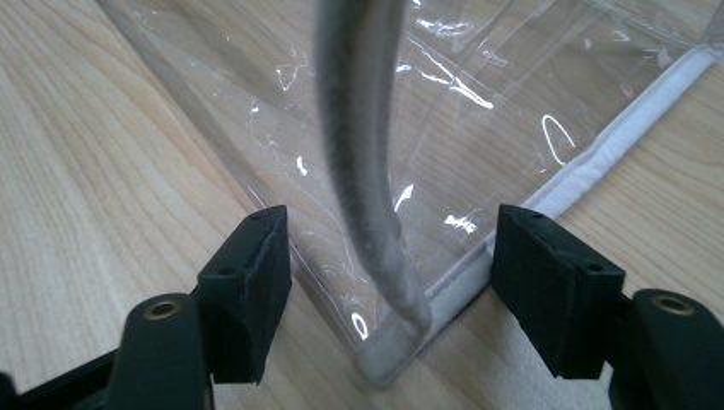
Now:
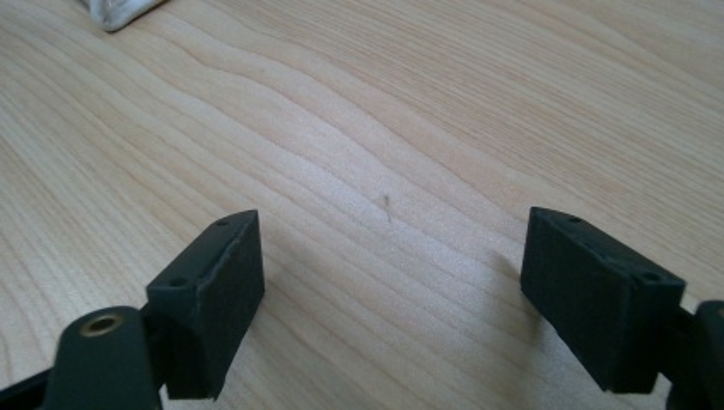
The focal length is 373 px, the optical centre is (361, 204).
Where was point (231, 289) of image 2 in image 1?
on the gripper
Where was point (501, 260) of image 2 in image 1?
moved
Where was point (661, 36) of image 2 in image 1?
out of view
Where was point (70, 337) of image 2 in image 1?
on the gripper
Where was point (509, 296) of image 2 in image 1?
moved
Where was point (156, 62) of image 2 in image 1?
out of view
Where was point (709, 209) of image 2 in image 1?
out of view
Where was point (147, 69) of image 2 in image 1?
out of view
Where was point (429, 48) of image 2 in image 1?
out of view
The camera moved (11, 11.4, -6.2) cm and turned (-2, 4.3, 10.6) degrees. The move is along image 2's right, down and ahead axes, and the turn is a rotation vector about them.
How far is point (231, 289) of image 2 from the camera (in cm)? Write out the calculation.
Match in image 1: it moves with the camera, so can't triangulate
Estimated depth ≈ 7.1 cm
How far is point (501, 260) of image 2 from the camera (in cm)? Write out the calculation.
Match in image 1: it moved, so can't triangulate
Estimated depth ≈ 11.2 cm
